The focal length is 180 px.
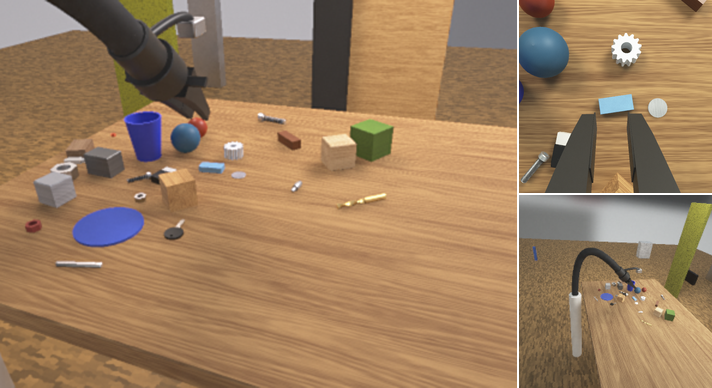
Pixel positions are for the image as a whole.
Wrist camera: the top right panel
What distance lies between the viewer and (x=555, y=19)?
235 mm

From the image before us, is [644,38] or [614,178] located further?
[644,38]

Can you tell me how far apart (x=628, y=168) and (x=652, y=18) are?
20.0cm

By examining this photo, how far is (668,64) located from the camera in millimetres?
236

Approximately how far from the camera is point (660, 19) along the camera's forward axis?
24.0 cm

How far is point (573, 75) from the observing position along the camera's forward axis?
0.757ft

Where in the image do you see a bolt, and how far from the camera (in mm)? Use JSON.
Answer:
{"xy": [535, 166], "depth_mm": 212}

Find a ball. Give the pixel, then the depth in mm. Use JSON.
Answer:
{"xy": [542, 52], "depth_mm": 177}

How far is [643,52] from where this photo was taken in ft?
0.774

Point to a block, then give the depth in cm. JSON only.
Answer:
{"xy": [616, 104], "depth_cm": 21.9}

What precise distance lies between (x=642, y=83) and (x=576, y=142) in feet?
0.499

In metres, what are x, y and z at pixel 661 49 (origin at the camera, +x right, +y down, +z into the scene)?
(0.061, -0.063, 0.237)

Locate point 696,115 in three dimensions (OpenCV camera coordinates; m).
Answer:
(0.105, 0.025, 0.232)

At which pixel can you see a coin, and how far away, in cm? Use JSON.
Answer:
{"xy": [657, 108], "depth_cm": 22.9}

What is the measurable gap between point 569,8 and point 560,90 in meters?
0.111

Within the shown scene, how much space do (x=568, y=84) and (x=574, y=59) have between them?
0.033 m

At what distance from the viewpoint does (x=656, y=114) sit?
0.229 meters

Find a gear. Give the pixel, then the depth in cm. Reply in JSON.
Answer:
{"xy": [628, 45], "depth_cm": 22.3}

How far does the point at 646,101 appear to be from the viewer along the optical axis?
231 millimetres

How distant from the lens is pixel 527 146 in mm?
222
